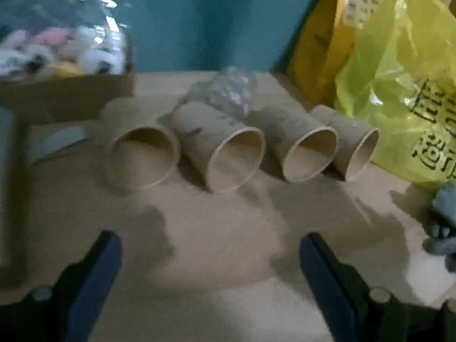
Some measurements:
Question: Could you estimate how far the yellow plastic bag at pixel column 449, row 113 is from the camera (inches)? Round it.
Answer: 12 inches

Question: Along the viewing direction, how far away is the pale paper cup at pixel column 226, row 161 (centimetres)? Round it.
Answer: 32 centimetres

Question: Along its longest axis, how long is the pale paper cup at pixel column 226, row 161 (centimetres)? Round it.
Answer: 10 centimetres

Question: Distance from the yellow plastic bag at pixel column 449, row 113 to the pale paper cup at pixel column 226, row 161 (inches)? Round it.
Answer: 13 inches

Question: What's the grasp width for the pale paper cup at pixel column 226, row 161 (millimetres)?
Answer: 61 millimetres

